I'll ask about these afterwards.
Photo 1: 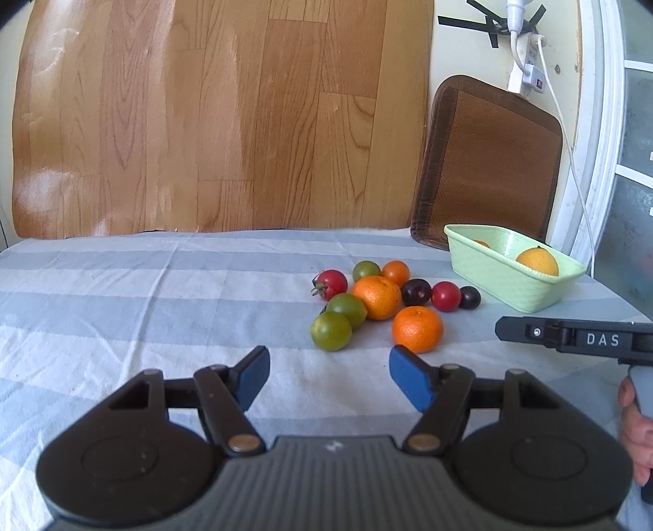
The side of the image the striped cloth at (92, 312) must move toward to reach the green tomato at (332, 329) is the right.
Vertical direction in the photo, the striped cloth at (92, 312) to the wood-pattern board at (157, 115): up.
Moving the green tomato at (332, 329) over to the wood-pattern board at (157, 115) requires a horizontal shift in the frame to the left.
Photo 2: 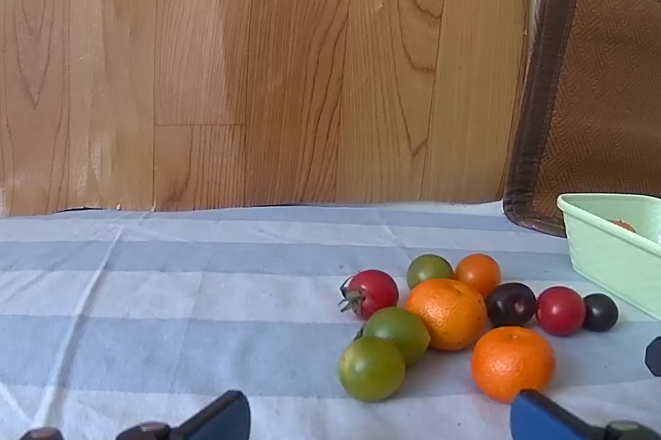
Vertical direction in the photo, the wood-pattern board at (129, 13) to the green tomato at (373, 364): down.
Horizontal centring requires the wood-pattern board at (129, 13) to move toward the right.
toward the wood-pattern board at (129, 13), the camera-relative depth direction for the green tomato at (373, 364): farther
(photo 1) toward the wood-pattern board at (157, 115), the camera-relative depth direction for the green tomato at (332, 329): farther
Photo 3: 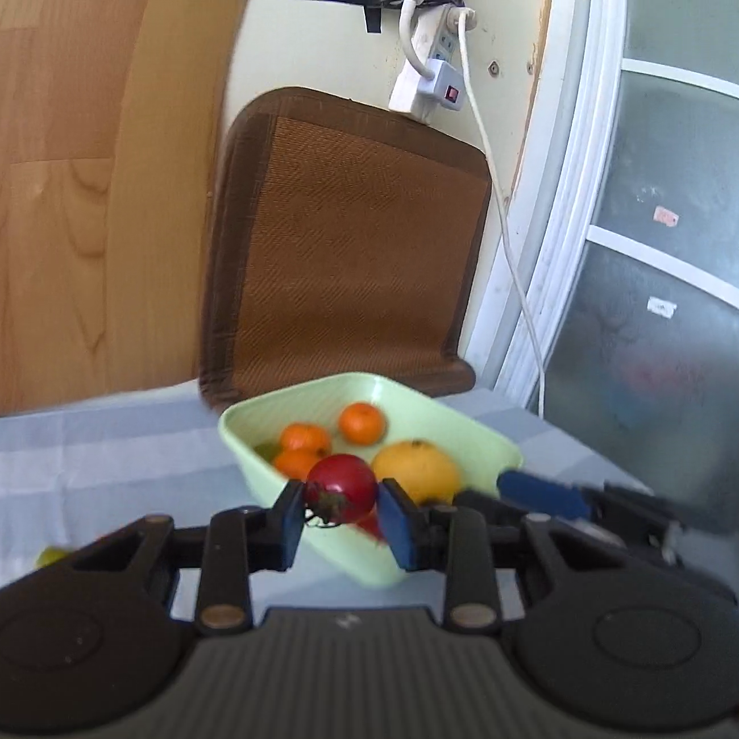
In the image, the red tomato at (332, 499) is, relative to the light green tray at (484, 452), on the left.
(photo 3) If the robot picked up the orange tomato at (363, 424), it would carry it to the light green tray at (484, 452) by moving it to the right in the frame.
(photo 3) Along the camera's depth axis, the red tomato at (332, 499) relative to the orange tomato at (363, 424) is closer.
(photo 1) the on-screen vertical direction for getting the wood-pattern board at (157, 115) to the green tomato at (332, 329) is down
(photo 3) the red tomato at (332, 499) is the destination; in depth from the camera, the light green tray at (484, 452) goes closer
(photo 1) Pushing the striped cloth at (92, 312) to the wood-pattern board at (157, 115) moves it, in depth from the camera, farther
